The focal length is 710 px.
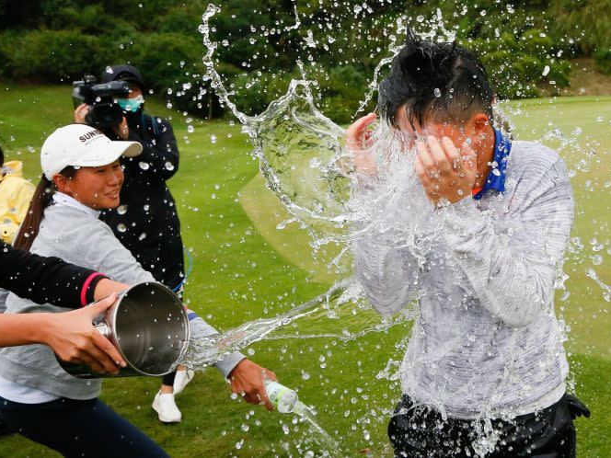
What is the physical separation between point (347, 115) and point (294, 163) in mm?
13567

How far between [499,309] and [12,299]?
1778mm

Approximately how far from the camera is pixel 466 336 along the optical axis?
2.08m

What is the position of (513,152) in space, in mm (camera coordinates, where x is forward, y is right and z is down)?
(2130, 624, -231)

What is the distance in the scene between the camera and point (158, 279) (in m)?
4.33

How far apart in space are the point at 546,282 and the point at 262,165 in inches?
52.8

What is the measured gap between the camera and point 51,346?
1.89 m

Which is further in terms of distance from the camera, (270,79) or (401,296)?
(270,79)

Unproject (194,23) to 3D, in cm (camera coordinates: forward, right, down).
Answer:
(3188, -500, -927)

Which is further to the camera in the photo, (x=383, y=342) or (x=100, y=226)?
(x=383, y=342)

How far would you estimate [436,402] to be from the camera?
2158mm

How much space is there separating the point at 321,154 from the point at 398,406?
3.47 feet

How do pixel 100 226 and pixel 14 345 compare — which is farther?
pixel 100 226

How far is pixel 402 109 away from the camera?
1.97 meters

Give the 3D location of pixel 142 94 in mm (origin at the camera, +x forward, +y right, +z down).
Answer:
(4495, -1039, -857)

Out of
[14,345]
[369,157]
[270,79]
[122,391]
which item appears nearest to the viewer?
[14,345]

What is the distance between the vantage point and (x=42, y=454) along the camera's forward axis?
4328 mm

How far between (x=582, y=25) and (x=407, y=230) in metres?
30.4

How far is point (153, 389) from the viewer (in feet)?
16.7

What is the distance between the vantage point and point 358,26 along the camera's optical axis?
19383mm

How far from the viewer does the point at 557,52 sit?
85.5 ft

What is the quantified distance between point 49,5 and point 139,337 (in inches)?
1369

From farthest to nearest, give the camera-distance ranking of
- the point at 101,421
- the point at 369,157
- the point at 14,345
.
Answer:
1. the point at 101,421
2. the point at 369,157
3. the point at 14,345
